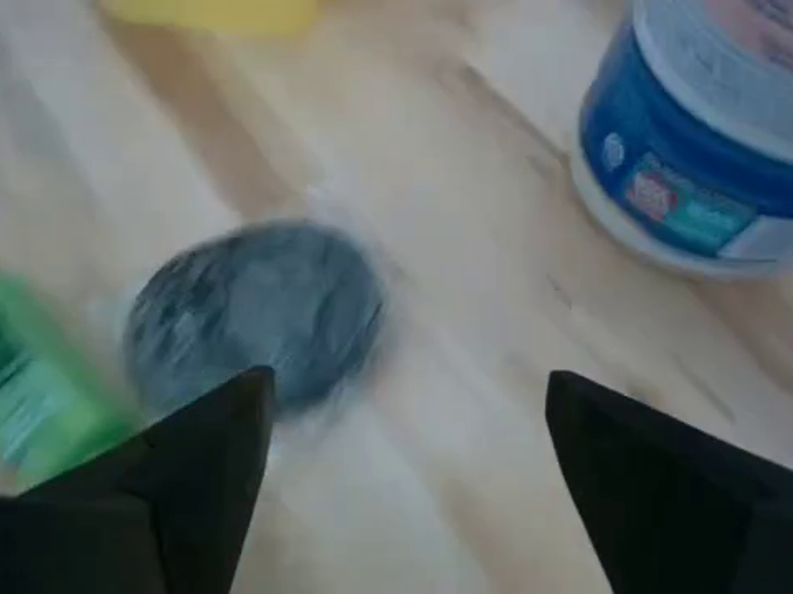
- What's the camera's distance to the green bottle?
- 17 centimetres
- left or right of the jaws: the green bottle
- left
